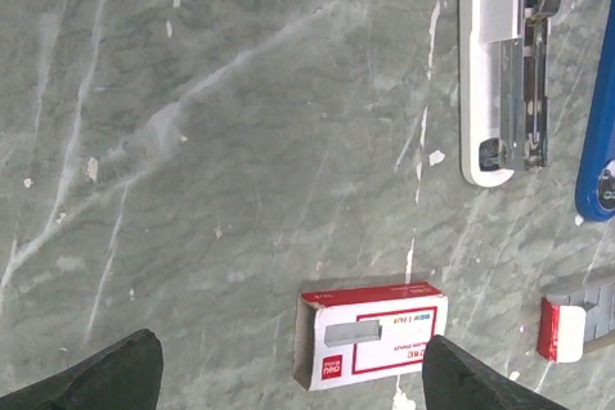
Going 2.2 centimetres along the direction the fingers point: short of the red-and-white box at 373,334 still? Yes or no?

Yes.

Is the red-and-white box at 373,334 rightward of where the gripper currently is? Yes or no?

Yes.

